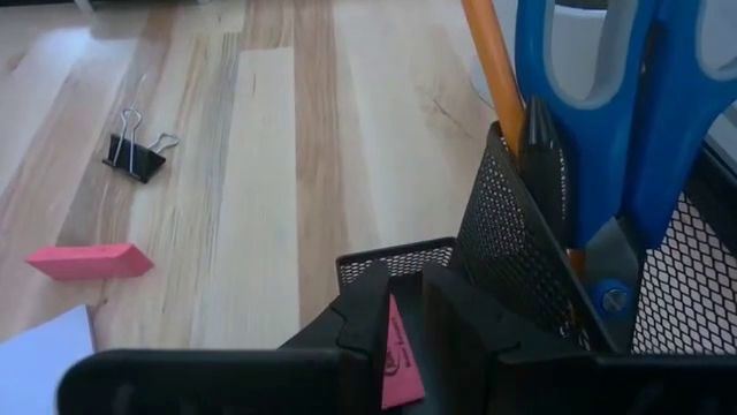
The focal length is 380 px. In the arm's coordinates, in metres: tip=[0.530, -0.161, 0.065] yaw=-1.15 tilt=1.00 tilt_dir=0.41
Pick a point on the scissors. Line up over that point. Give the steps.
Scissors: pixel (636, 127)
Going straight down, the gripper lands at: (391, 341)
Offset right in the picture ≈ 0.057 m
Offset up in the picture ≈ 0.025 m
Picture right, in the arm's axes = (cos(yaw), sin(yaw)) = (cos(-1.15), sin(-1.15)) = (0.408, -0.913)
Picture up, in the arm's axes = (-sin(yaw), cos(yaw)) = (0.913, 0.408)
Move = offset right · picture right + offset up · picture up = 0.057 · (0.408, -0.913) + 0.025 · (0.913, 0.408) = (0.046, -0.042) m
Goal = tip + move = (0.530, -0.161) + (0.046, -0.042) = (0.576, -0.203) m
Length of the move = √(0.046² + (-0.042)²) = 0.062 m
Lined up already (within 0.02 m)? 0.062 ≥ 0.02, so no
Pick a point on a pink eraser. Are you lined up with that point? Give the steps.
Pink eraser: pixel (98, 261)
Going straight down, the gripper lands at: (391, 341)
Offset right in the picture ≈ -0.139 m
Offset up in the picture ≈ 0.036 m
Picture right, in the arm's axes = (cos(yaw), sin(yaw)) = (cos(-1.15), sin(-1.15)) = (0.408, -0.913)
Picture up, in the arm's axes = (-sin(yaw), cos(yaw)) = (0.913, 0.408)
Move = offset right · picture right + offset up · picture up = -0.139 · (0.408, -0.913) + 0.036 · (0.913, 0.408) = (-0.024, 0.142) m
Goal = tip + move = (0.530, -0.161) + (-0.024, 0.142) = (0.506, -0.019) m
Length of the move = √((-0.024)² + 0.142²) = 0.144 m
Lined up (within 0.02 m)? 0.144 ≥ 0.02, so no
